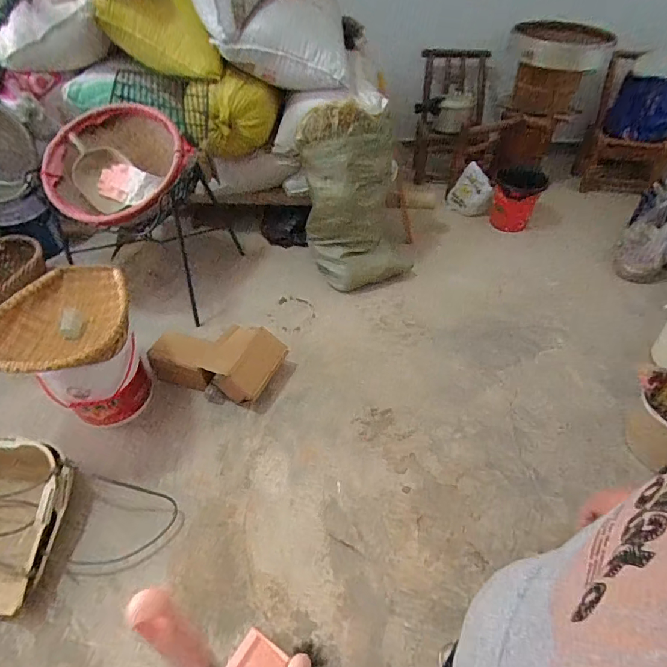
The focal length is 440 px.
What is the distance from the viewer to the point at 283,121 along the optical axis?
5.689 feet

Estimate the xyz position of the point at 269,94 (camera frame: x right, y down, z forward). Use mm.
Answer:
(-238, -898, 1657)

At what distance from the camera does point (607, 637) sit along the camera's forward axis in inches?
6.63

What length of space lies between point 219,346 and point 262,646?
86.5 centimetres

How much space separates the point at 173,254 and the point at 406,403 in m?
1.22

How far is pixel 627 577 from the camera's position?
185 mm

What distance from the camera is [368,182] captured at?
1.69 metres

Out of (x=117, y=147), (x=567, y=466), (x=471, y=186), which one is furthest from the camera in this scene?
(x=471, y=186)

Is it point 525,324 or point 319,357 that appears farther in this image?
point 525,324

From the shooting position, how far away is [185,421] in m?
1.41

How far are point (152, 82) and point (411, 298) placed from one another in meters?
1.29

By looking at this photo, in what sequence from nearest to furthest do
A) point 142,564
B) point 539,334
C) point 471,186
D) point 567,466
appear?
point 142,564
point 567,466
point 539,334
point 471,186

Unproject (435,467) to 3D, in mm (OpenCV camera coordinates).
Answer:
(311, 409, 1348)

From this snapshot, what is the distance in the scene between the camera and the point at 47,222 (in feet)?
6.14

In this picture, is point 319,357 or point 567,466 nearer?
point 567,466

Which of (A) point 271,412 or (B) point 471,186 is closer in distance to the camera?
(A) point 271,412

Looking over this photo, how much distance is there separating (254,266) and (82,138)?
28.87 inches

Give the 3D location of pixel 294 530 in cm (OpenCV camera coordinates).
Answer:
(-10.7, 54.3, 122.0)

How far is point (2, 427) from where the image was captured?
139.3cm

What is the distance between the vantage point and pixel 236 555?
3.844ft

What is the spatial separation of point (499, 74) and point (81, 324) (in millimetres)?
2125

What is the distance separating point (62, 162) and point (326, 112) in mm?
911

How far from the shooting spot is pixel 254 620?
107.5 cm
